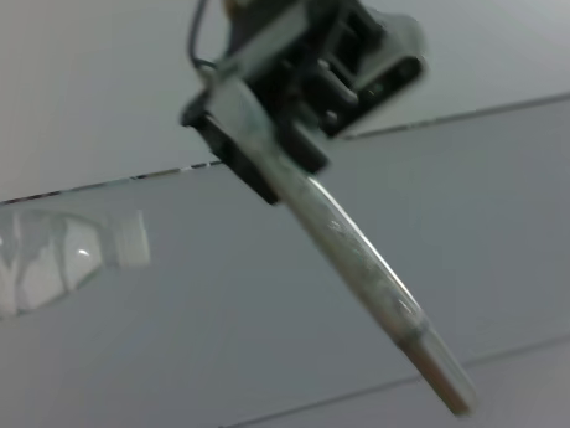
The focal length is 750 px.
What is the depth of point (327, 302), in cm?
73.7
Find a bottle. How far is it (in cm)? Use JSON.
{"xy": [1, 263], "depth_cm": 39.5}
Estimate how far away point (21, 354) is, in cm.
69.3
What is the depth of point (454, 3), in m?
0.948
